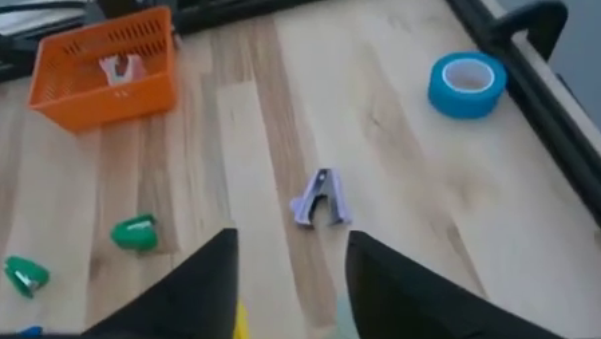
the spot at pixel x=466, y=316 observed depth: 6.7 centimetres
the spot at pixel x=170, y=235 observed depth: 37.2 centimetres
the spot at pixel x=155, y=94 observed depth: 43.1 centimetres
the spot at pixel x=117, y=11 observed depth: 48.3 centimetres
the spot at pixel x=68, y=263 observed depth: 36.5 centimetres
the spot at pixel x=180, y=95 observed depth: 46.9 centimetres
